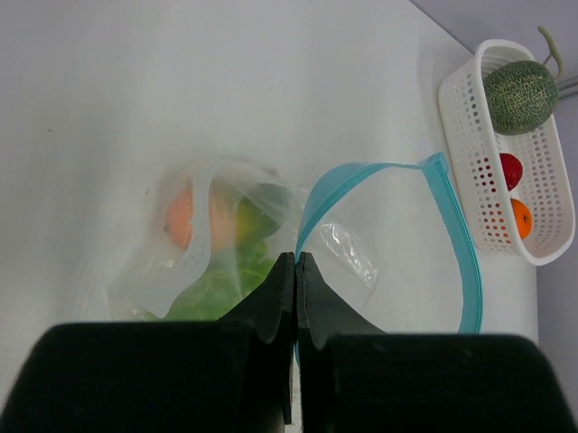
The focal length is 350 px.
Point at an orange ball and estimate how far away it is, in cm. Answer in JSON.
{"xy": [522, 214], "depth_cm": 57.2}
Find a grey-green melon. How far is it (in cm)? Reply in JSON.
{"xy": [520, 89], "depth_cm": 55.1}
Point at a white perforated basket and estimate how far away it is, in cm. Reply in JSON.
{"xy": [474, 144], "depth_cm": 52.5}
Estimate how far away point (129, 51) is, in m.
0.319
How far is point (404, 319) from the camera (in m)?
0.472
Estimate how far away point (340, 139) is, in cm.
44.9
